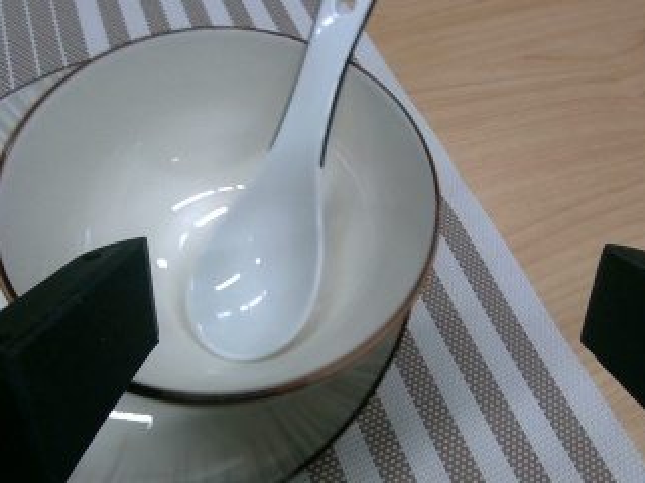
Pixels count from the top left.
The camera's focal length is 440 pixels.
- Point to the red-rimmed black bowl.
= Red-rimmed black bowl not found
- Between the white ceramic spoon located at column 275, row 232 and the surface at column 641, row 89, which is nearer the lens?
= white ceramic spoon located at column 275, row 232
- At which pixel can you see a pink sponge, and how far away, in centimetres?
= Not in the image
